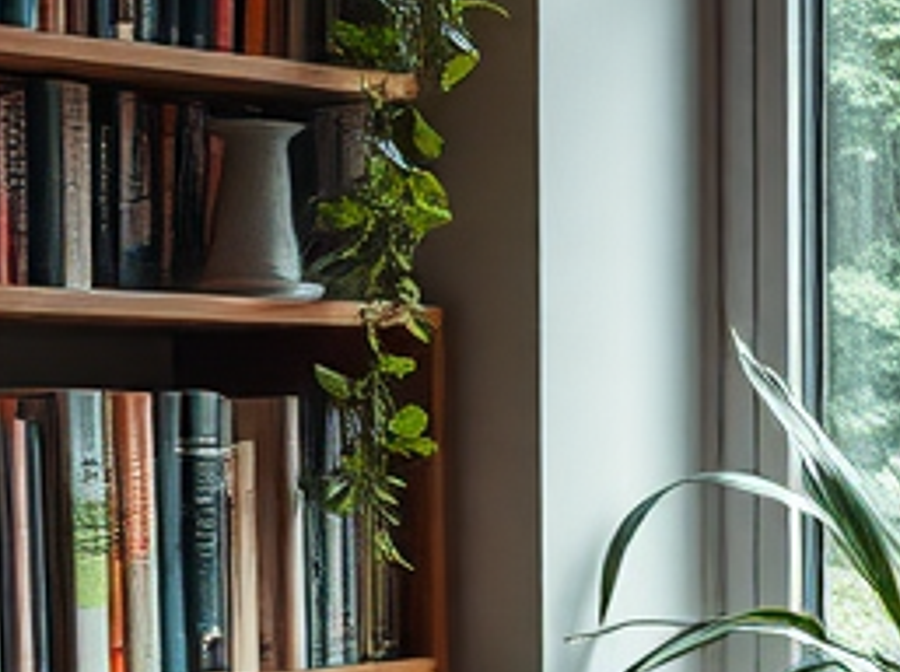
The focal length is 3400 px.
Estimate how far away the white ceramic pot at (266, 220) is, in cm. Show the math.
Edges: (259, 117), (259, 298)
Physical size ≈ 17.0 cm
Size in pixels = 298 - 117 = 181 px
Depth = focal length * physical size / size in pixels = 3400 * 17.0 / 181 = 319.3 cm
